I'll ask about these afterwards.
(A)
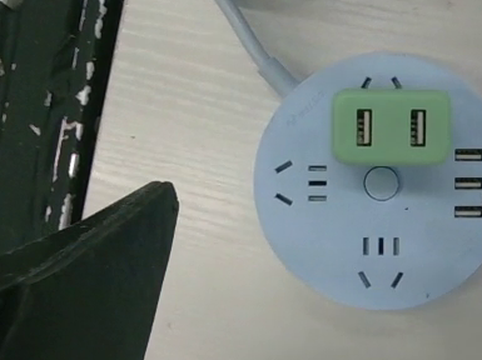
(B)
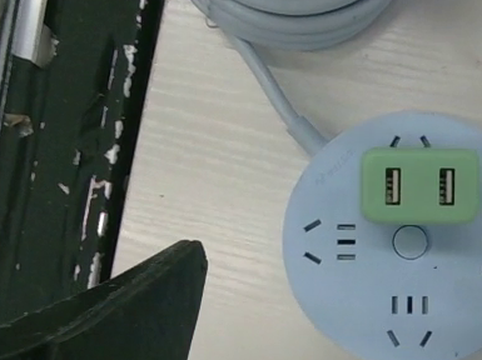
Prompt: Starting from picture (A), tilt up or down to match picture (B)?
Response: up

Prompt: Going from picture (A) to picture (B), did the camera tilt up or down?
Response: up

